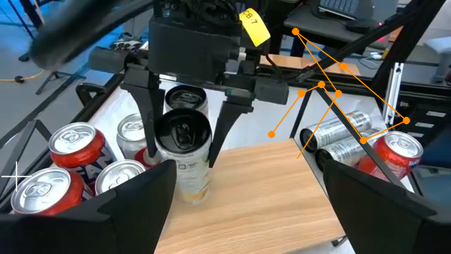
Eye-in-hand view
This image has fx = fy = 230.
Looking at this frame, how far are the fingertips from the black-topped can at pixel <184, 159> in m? 0.122 m
